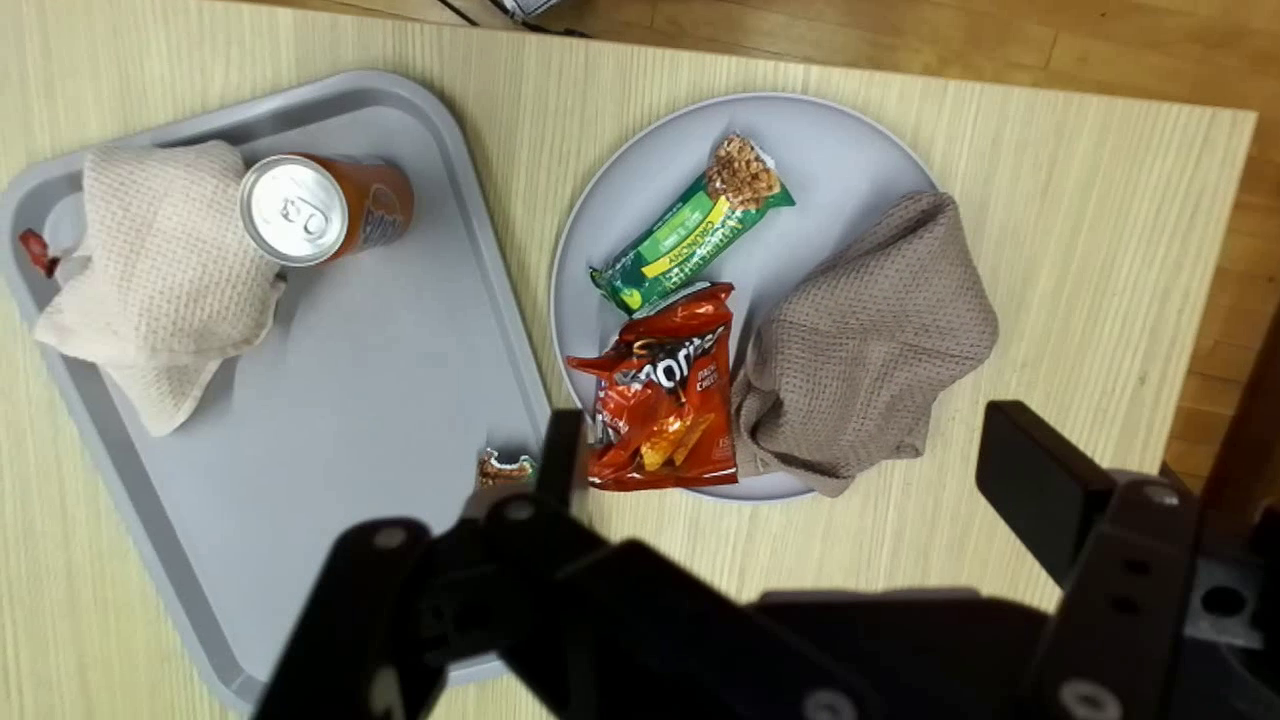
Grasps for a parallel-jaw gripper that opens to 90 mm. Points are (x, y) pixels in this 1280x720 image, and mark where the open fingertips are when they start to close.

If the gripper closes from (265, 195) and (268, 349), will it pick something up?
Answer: No

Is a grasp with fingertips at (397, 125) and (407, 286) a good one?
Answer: No

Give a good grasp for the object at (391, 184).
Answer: [[305, 134], [335, 278]]

